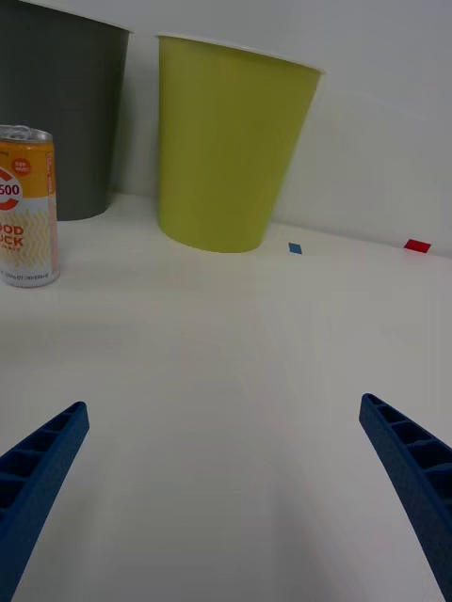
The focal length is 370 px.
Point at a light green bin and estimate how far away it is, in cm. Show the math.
Position in the image: (228, 136)
Opposite edges: (192, 245), (241, 49)
Size in the image = √((241 − 192)² + (245 − 49)²) = 202 px
Real size ≈ 22.8 cm
Distance from the camera = focal length × real size ÷ size in the image = 370 × 22.8 ÷ 202 = 41.8 cm
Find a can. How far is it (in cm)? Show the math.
Position in the image: (28, 237)
Opposite edges: (29, 128), (29, 287)
Size in the image = 287 − 128 = 159 px
Real size ≈ 13.9 cm
Distance from the camera = focal length × real size ÷ size in the image = 370 × 13.9 ÷ 159 = 32.3 cm
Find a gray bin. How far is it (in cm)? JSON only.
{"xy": [72, 80], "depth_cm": 40.3}
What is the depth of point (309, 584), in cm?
18.3
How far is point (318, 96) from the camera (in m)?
0.544
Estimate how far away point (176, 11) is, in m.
0.493
